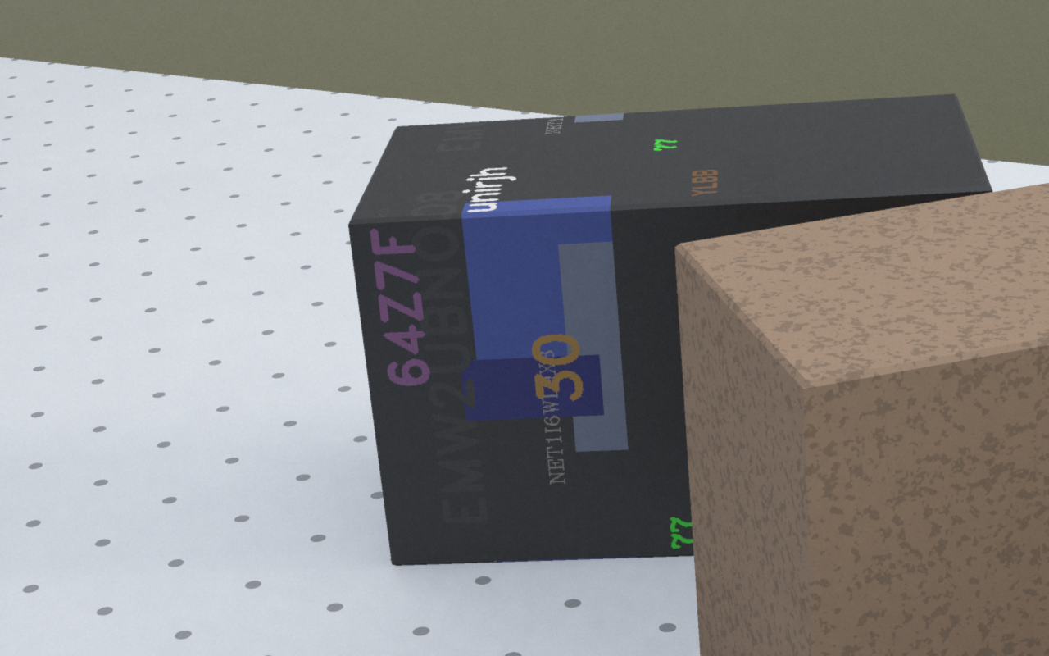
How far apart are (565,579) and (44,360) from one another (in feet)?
0.652

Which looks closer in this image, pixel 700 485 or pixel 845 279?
pixel 845 279

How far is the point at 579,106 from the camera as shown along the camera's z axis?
3174 mm

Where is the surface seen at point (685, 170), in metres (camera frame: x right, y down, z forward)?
(0.033, -0.032, 0.407)

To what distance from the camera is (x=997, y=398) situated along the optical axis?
0.932 feet

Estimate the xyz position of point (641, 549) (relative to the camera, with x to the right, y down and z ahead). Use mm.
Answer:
(24, 46, 420)

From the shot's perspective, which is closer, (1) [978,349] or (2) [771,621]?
(1) [978,349]

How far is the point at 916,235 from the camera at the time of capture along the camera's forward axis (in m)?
0.324

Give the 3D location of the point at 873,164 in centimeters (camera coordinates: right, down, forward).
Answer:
(6.9, -3.2, 40.0)

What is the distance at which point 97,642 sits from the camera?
1.341 ft

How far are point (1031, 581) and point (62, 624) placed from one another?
0.210 meters

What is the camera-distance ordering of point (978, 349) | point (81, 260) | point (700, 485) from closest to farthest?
point (978, 349) → point (700, 485) → point (81, 260)

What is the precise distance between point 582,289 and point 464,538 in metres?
0.062

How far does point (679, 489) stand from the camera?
41.3cm

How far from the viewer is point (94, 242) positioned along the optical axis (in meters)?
0.638

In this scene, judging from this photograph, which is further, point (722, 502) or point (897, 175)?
point (897, 175)

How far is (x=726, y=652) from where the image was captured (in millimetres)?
342

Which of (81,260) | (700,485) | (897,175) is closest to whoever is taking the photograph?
(700,485)

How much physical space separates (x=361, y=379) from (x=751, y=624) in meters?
0.215

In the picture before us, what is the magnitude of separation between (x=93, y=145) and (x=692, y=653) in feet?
1.378

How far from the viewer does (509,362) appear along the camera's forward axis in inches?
15.96

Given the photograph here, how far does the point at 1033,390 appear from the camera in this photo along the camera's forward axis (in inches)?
11.22

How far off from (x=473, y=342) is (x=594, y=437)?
0.032 meters
